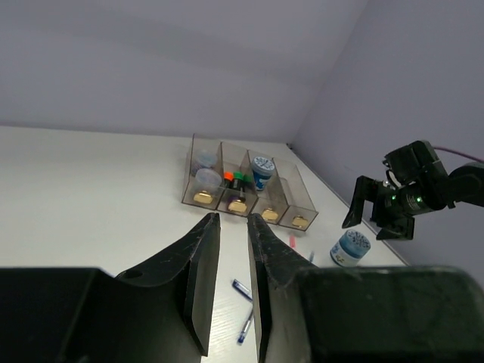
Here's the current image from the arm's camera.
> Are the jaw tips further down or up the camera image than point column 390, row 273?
The jaw tips are further up in the camera image.
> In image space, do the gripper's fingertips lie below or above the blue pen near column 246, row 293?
In the image, the gripper's fingertips are above the blue pen near column 246, row 293.
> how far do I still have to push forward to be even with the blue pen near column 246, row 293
4.0 in from the fingertips.
